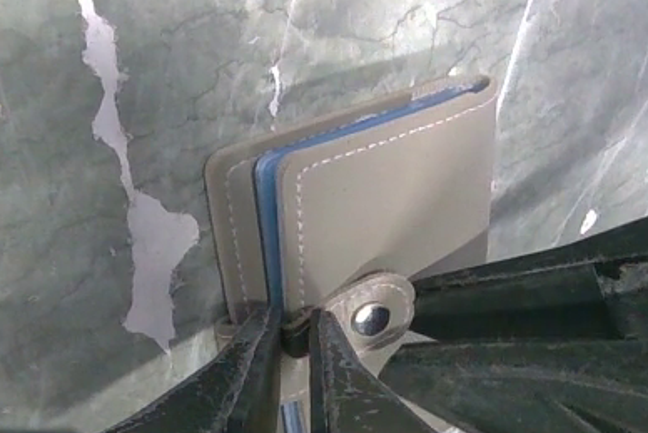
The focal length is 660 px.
Operator: width of the wallet @ column 374, row 186?
A) 3.9 centimeters
B) 2.2 centimeters
Robot: A)
Operator: How far into the scene is the wallet @ column 374, row 186, counting from the camera?
A) 14.7 centimeters
B) 7.4 centimeters
Robot: A)
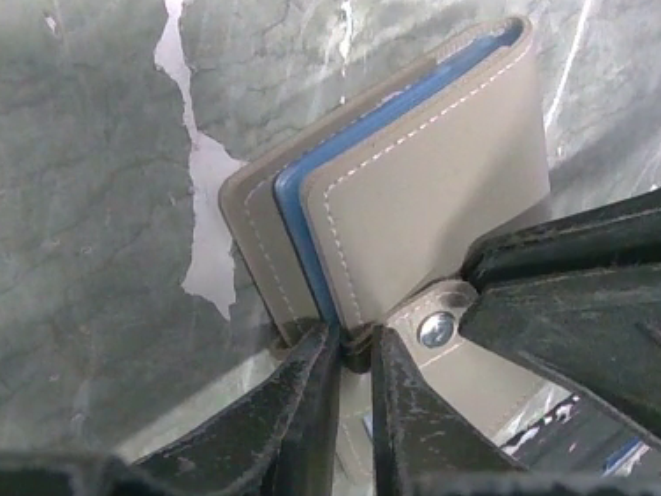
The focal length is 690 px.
Operator: How far into the scene is the wallet @ column 363, row 210, counting from the camera?
A) 13.4 centimeters
B) 7.6 centimeters
C) 23.5 centimeters
D) 4.3 centimeters
Robot: A)
